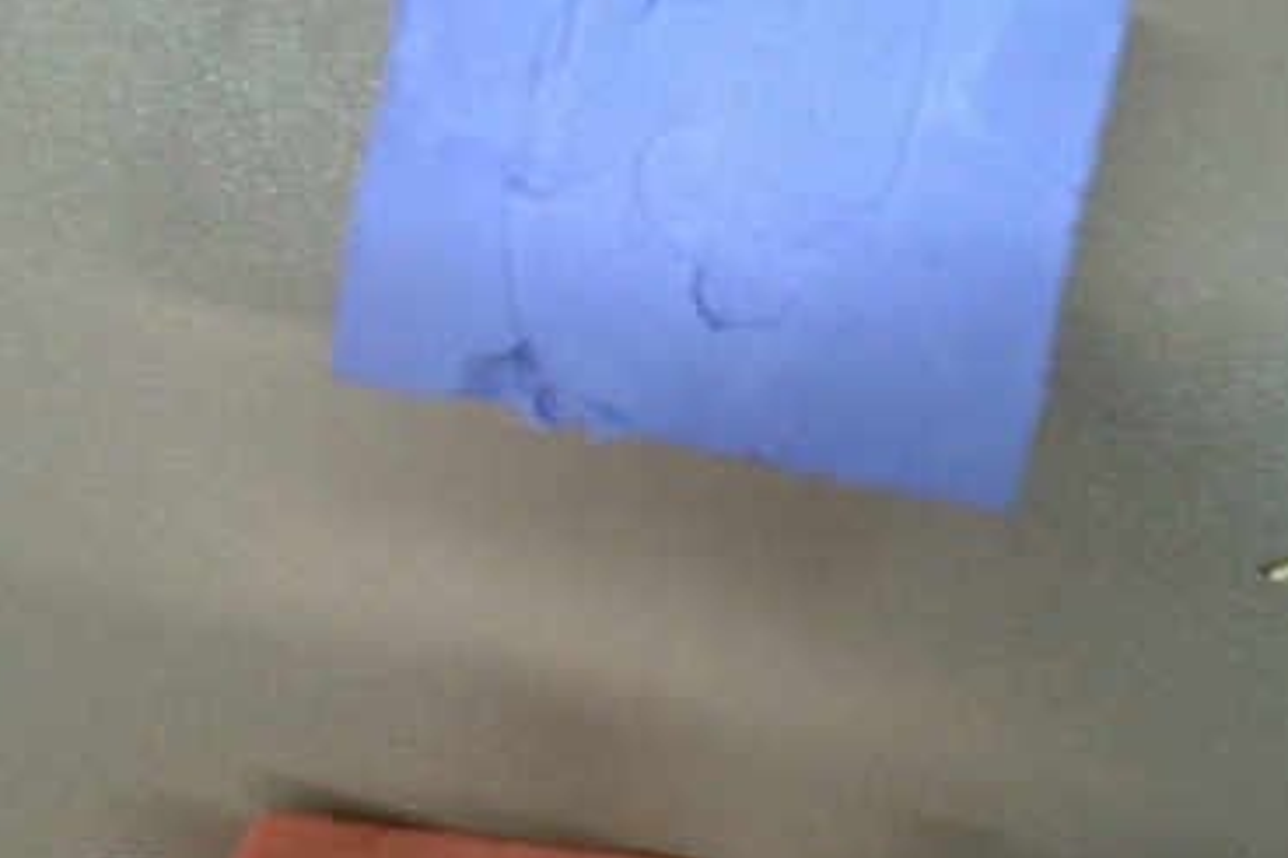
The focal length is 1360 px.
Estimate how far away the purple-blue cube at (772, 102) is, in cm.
11.3
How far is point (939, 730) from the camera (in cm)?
18.0
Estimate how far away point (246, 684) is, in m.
0.187
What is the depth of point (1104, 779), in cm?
18.0
